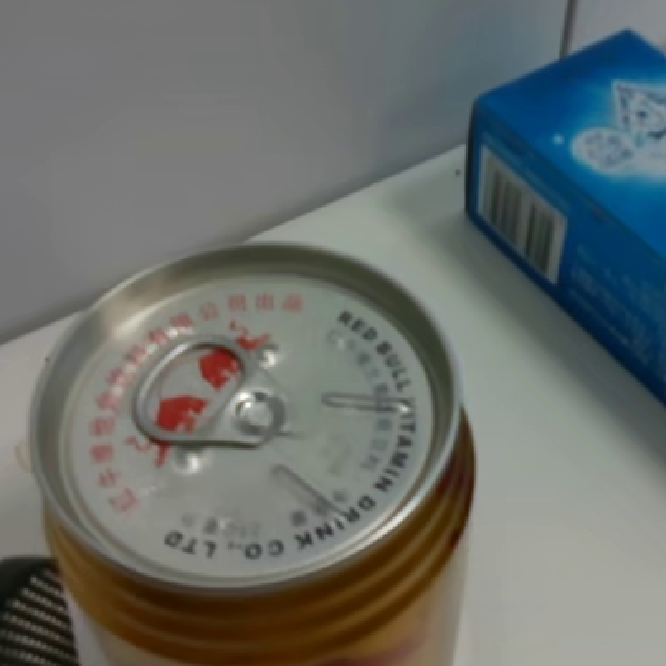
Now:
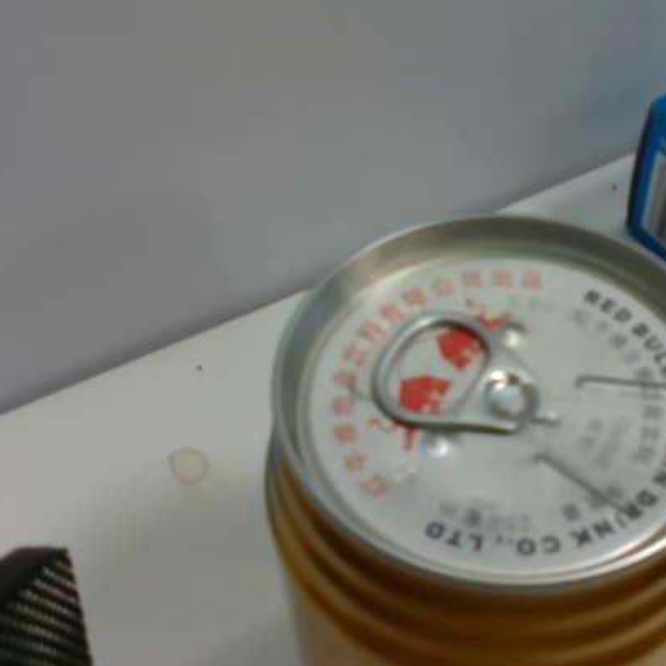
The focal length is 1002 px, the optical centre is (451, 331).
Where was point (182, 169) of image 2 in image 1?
[49, 150]
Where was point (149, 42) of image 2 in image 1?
[3, 30]
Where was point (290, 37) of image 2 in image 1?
[149, 20]
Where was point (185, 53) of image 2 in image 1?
[42, 40]
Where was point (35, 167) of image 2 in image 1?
out of view
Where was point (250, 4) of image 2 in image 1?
out of view
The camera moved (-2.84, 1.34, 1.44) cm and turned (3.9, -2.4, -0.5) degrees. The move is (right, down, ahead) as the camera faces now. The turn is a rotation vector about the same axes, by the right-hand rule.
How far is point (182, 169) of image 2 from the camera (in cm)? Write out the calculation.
Same point in image 1: (49, 150)
Lens distortion: small
Corrected for the turn = (49, 150) rotated by (-3.9, 2.4, 0.5) degrees = (102, 219)
Disparity in x = 102 − 182 = -80 px
Pixels from centre = 102 − 451 = -349 px
Depth = (focal length × move right − pixels from centre × move ahead) / disparity = (1002 × (-2.84) − (-349) × 1.44) / (-80) = (-2845.68 − (-502.56)) / (-80) = -2343.12 / (-80) = 29.3 cm
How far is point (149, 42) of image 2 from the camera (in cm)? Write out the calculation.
Same point in image 1: (3, 30)
Lens distortion: small
Corrected for the turn = (3, 30) rotated by (-3.9, 2.4, 0.5) degrees = (62, 104)
Disparity in x = 62 − 149 = -87 px
Pixels from centre = 62 − 451 = -389 px
Depth = (focal length × move right − pixels from centre × move ahead) / disparity = (1002 × (-2.84) − (-389) × 1.44) / (-87) = (-2845.68 − (-560.16)) / (-87) = -2285.52 / (-87) = 26.3 cm
